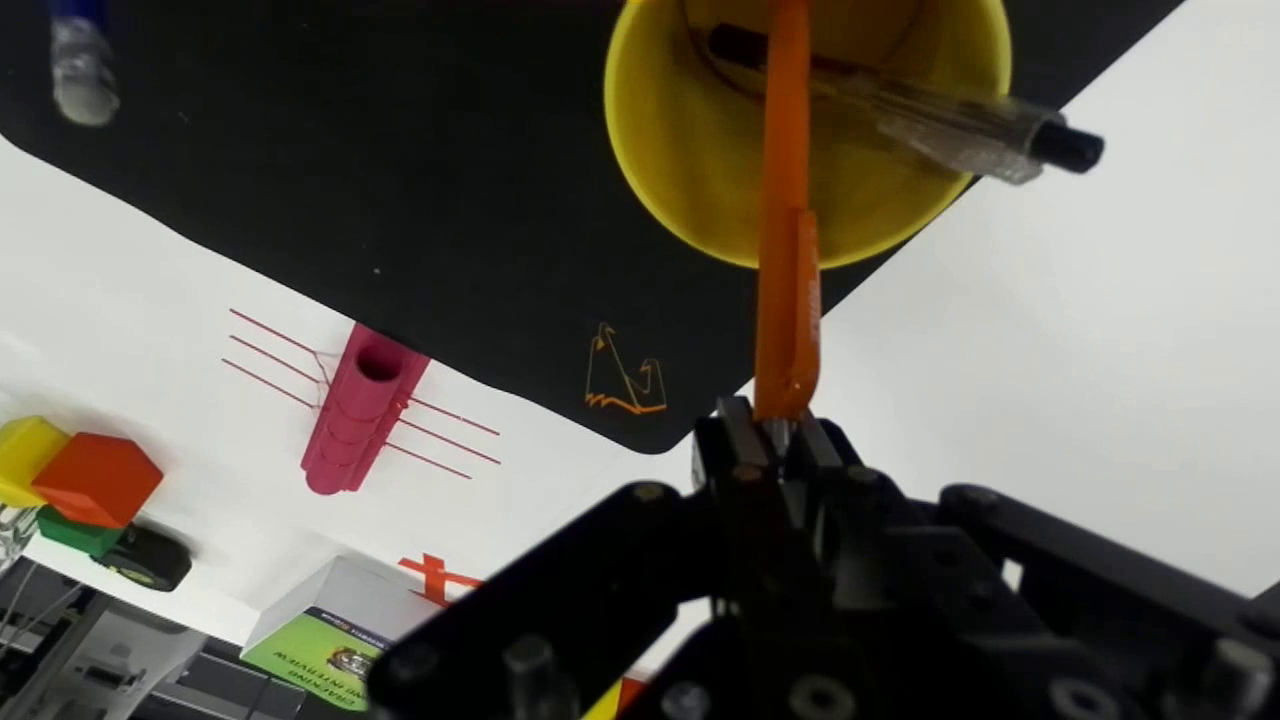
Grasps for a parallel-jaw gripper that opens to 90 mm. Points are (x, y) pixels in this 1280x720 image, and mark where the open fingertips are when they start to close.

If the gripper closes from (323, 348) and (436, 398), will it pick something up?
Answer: No

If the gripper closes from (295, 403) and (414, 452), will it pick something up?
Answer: Yes

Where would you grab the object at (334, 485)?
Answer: [[317, 402], [401, 439]]

